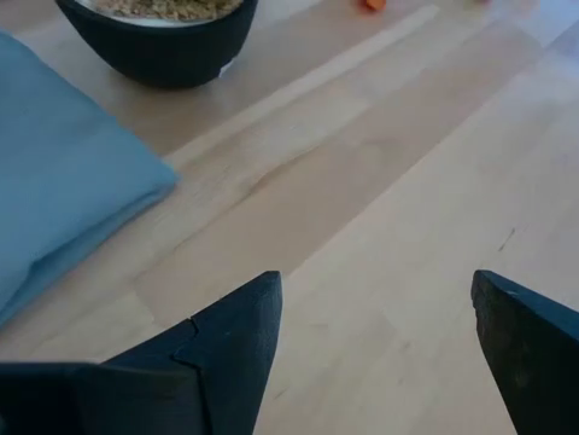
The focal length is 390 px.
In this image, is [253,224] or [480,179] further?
[480,179]

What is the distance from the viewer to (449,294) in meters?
0.22

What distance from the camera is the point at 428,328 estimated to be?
0.21 metres

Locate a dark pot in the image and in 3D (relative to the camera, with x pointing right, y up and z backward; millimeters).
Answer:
(165, 35), at (-58, 86, -192)

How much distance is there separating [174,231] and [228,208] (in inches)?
1.22

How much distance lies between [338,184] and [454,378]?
12.8cm

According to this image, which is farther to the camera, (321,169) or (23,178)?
(321,169)

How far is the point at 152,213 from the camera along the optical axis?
215mm

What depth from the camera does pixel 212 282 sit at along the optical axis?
8.01 inches

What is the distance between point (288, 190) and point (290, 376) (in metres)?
0.10

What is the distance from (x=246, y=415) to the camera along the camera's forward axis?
0.09m

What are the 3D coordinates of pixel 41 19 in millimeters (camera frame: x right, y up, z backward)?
(-152, 122, -259)

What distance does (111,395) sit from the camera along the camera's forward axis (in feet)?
0.15

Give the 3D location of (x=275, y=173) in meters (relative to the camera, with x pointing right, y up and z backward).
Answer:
(-0.008, 0.026, -0.237)

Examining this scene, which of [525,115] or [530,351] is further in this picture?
[525,115]

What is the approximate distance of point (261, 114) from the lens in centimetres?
25.5

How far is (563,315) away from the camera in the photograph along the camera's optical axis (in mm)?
68

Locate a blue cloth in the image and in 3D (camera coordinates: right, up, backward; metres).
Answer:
[25,181], at (-0.121, 0.016, -0.193)
